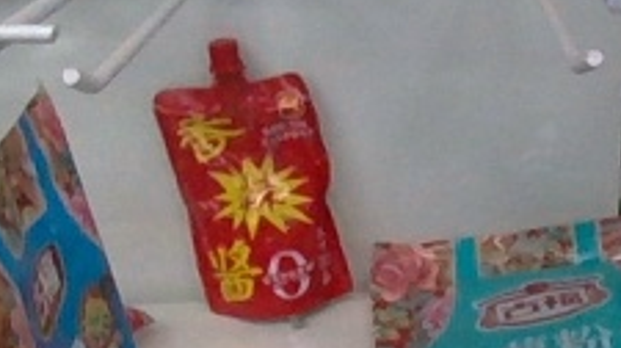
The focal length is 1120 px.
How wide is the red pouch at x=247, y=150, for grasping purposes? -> 9.1 centimeters.
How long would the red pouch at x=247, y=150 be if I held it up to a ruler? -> 17.8 centimeters.
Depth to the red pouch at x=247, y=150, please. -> 67.4 centimeters.
